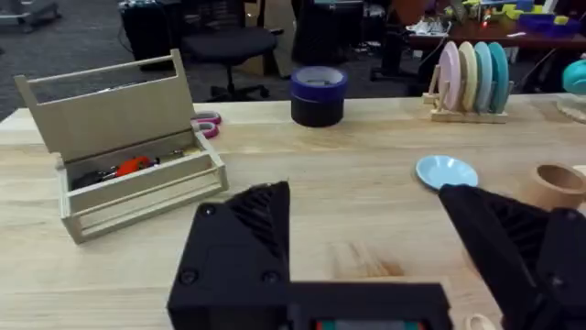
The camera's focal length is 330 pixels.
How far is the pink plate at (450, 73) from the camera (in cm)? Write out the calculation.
Actual size ≈ 10.9 cm
Opposite edges: (448, 108), (451, 41)
Size in the image = √((451 - 448)² + (108 - 41)²) = 67 px
Depth = focal length × actual size / size in the image = 330 × 10.9 / 67 = 53.7 cm
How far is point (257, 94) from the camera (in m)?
2.639
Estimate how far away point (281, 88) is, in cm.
278.3
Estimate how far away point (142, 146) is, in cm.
46.6
